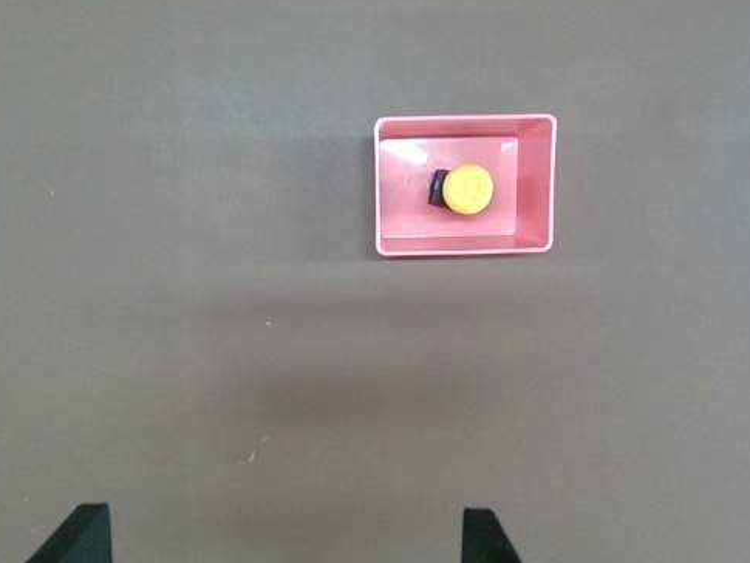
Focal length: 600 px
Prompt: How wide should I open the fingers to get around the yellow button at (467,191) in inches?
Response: 1.6 inches

